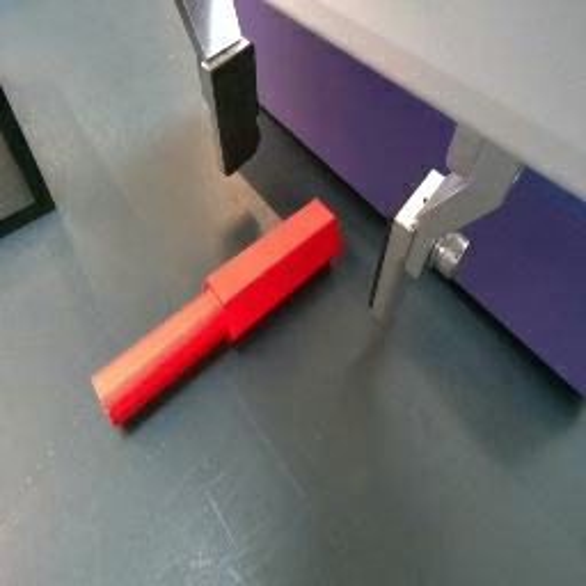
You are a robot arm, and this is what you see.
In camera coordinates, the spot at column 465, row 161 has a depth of 9.4 centimeters.
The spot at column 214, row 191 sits 18.2 centimeters from the camera.
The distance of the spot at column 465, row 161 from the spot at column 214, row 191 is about 12.2 centimeters.
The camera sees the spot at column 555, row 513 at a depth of 11.5 centimeters.
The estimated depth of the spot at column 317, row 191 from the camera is 18.5 centimeters.
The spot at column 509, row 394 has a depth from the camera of 13.5 centimeters.
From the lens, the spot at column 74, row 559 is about 10.4 centimeters away.
